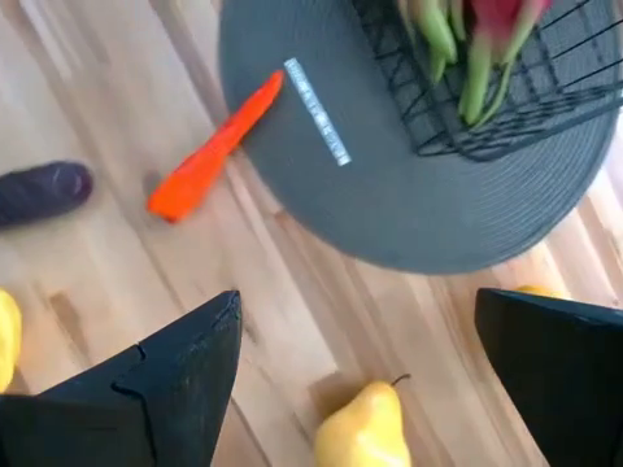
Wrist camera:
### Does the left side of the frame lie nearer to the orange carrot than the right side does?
yes

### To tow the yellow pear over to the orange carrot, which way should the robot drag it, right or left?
left

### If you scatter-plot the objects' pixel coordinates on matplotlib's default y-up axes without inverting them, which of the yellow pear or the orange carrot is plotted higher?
the yellow pear

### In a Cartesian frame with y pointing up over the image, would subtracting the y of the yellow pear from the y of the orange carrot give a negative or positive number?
positive

